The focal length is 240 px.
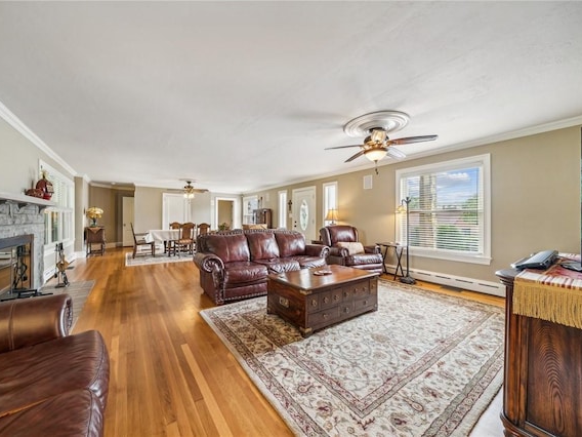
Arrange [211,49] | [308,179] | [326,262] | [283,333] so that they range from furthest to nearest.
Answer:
[308,179] > [326,262] > [283,333] > [211,49]

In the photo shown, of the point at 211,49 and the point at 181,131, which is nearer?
the point at 211,49

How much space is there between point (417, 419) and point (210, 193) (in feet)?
31.5

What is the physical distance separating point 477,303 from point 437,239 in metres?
1.36

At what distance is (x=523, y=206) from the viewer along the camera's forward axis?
3.48m

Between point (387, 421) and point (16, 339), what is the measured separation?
211cm

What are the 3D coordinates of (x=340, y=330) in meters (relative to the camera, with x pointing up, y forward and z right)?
(-1.15, 2.44, 0.50)

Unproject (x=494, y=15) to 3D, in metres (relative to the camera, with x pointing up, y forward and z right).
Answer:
(1.25, 1.51, 1.25)

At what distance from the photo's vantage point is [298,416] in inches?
54.6

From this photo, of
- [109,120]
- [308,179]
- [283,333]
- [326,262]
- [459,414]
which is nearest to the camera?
[459,414]

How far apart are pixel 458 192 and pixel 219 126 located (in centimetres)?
403

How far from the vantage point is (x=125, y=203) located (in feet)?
28.7

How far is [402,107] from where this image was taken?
265 centimetres

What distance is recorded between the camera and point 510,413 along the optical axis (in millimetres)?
1246

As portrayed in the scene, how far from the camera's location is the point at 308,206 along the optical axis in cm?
733

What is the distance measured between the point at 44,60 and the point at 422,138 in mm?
3588

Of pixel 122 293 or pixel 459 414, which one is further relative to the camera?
pixel 122 293

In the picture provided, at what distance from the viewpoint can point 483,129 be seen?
3403mm

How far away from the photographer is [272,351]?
206 centimetres

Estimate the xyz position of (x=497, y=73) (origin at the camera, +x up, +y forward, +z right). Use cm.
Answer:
(124, 210, 176)

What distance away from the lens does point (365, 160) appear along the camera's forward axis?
17.0 feet

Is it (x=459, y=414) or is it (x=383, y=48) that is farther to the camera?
(x=383, y=48)

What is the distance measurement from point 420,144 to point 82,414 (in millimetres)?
4627
